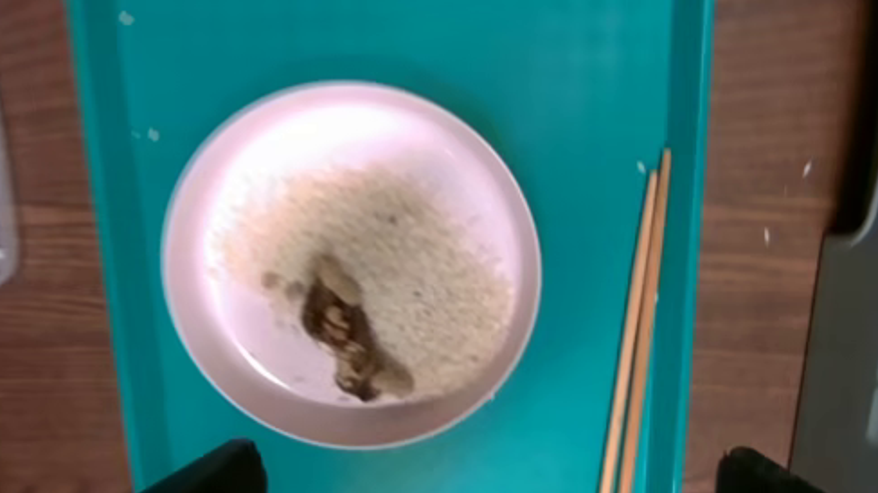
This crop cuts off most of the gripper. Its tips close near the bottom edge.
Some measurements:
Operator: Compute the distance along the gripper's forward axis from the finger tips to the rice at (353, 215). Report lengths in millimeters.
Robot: Around 202 mm forward.
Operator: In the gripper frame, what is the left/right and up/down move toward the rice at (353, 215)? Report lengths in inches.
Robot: Move 2.7 in left and 1.4 in down.
